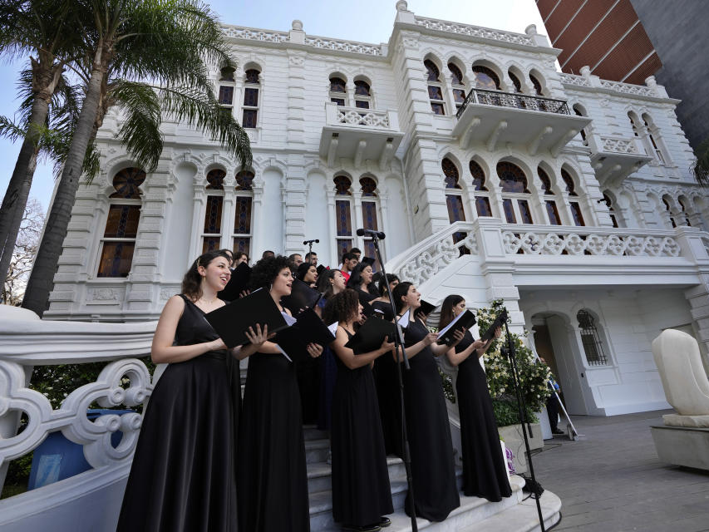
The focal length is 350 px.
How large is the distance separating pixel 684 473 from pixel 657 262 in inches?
277

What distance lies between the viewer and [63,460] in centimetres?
210

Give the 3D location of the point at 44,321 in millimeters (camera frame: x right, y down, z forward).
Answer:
(-1712, 306, 2011)

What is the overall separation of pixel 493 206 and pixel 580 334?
16.7ft

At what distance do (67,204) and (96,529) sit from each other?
653cm

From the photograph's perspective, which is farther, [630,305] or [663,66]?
[663,66]

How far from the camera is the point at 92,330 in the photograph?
2214mm

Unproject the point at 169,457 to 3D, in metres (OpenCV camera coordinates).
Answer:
(-0.97, 1.01, 1.89)

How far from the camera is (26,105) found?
9006 millimetres

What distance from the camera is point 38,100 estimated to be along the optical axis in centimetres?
764

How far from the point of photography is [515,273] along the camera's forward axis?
8272 millimetres

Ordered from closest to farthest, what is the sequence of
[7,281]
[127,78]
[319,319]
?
[319,319] < [127,78] < [7,281]

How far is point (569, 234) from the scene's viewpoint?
9.09 meters

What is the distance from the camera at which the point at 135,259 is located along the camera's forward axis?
10.0m

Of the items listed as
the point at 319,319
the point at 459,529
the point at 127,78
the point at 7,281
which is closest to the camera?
the point at 319,319

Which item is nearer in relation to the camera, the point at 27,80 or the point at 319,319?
the point at 319,319

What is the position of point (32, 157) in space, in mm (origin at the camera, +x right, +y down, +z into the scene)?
(-6647, -2245, 7510)

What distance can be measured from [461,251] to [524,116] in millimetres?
6071

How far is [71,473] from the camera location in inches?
84.2

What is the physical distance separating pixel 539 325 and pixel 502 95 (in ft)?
27.4

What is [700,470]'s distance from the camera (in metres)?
4.16

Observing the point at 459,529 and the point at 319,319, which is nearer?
the point at 319,319

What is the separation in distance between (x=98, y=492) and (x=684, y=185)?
21.2 meters
